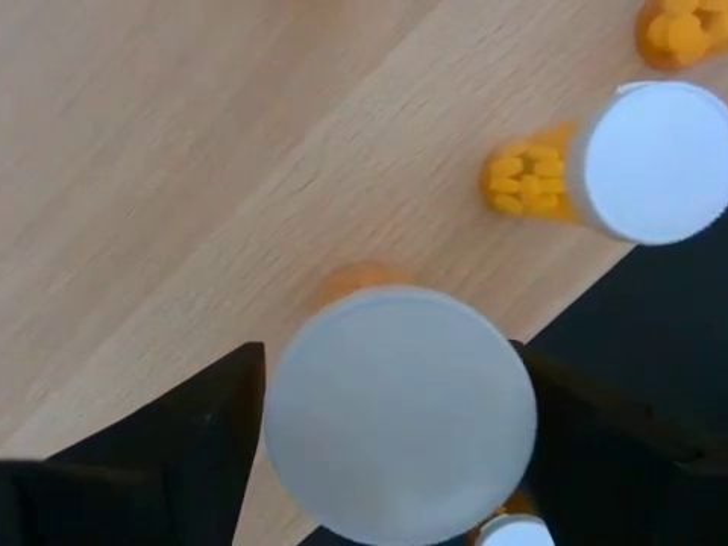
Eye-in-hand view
The horizontal offset in the image from the tool tip to the orange bottle at [690, 31] is 79 millimeters to the right.
Counting only the direction the gripper points, the orange bottle at [690, 31] is ahead of the jaw tips by 39 millimeters.
Looking through the camera, the white cap at [401, 419] is about 82 millimeters away.
